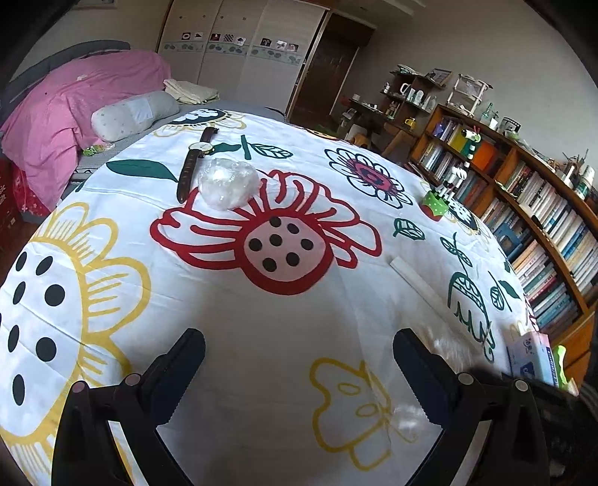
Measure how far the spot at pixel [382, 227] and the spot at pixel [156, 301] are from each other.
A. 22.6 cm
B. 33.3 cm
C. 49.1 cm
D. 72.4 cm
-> A.
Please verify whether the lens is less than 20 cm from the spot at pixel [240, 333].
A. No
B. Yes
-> B.
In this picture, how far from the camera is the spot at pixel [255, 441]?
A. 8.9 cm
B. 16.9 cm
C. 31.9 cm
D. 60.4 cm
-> A.
